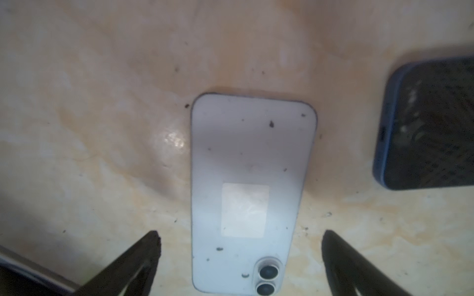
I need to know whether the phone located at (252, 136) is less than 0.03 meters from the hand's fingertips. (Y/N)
N

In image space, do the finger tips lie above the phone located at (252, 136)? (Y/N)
N

